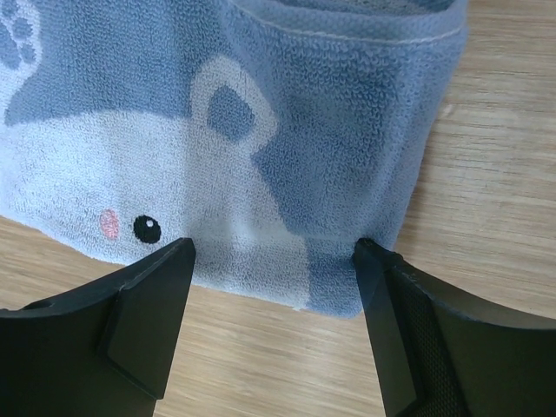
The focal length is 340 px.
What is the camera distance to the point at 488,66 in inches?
4.36

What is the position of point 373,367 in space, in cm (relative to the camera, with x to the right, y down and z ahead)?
(5.1, 8.6, 18.3)

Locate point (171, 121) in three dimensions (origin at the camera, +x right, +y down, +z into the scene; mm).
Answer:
(-43, -34, 134)

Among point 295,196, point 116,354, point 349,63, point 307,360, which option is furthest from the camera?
point 307,360

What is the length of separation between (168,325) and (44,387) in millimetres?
56

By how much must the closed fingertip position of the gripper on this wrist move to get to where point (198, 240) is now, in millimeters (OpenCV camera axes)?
(-33, -4, 2)

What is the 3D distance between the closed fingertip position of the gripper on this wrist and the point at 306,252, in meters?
0.015

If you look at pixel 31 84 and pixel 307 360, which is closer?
pixel 31 84

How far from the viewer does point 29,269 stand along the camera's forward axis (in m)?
0.224

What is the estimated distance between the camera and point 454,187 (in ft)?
0.428

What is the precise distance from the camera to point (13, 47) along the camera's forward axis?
0.136 m

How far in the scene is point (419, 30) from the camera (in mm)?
99

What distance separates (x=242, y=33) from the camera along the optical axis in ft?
0.367

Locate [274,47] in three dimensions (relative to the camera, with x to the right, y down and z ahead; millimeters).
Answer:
(-2, -52, 109)

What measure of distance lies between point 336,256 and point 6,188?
0.533 feet

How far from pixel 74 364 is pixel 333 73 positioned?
0.102 m

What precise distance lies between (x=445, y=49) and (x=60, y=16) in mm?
136

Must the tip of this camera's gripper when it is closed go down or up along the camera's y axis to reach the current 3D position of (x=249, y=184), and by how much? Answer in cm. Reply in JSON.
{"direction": "up", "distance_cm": 2.7}

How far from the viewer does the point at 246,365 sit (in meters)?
0.209

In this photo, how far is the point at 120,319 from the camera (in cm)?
8.3

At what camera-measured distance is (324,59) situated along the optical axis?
0.106m

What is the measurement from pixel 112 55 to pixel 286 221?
3.63 inches

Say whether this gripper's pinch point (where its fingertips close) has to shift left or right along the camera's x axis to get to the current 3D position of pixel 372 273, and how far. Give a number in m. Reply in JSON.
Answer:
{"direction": "right", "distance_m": 0.037}

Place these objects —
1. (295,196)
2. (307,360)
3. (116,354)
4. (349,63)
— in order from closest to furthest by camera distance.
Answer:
1. (116,354)
2. (349,63)
3. (295,196)
4. (307,360)

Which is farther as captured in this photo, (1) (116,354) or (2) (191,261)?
(2) (191,261)

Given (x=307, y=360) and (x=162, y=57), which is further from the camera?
(x=307, y=360)

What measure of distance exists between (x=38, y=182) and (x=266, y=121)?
117mm
